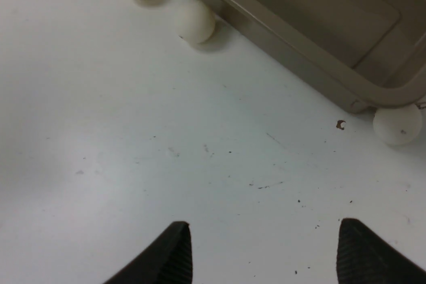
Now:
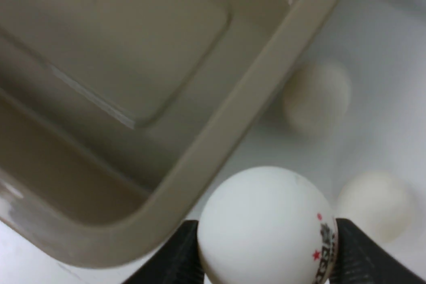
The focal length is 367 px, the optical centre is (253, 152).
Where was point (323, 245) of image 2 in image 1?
moved
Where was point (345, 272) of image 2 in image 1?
on the gripper
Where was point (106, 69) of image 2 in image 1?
[299, 29]
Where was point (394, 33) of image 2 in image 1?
out of view
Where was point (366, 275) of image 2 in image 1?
on the gripper
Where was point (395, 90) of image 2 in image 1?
out of view
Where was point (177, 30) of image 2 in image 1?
[343, 12]
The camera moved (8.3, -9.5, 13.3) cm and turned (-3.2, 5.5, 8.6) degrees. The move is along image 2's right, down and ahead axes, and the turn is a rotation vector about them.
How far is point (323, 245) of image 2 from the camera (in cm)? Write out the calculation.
In image 1: it moved, so can't triangulate
Estimated depth ≈ 9.2 cm
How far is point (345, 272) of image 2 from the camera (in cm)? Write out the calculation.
In image 1: it moves with the camera, so can't triangulate
Estimated depth ≈ 9.9 cm
